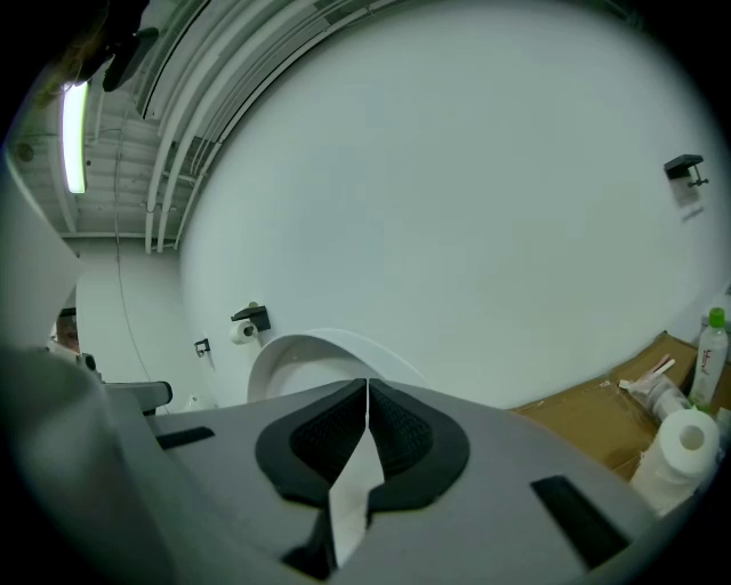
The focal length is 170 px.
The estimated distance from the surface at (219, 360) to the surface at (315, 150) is 58.6 inches.
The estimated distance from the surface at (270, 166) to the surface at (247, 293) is 23.4 inches.
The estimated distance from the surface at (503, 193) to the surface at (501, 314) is 10.4 inches.
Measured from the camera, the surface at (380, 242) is 16.4 inches away.
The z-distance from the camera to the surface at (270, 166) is 23.7 inches.
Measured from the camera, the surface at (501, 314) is 12.1 inches away.
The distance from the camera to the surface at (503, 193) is 11.1 inches.
